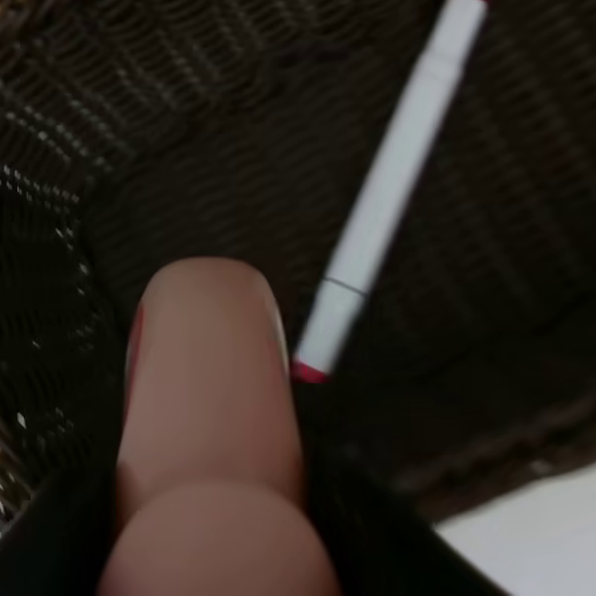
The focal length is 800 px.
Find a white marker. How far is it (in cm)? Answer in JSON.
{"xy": [426, 97], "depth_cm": 29.3}
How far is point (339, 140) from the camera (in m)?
0.32
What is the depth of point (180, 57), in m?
0.30
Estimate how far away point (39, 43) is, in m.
0.27
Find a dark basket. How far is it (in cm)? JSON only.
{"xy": [109, 120], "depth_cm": 31.5}
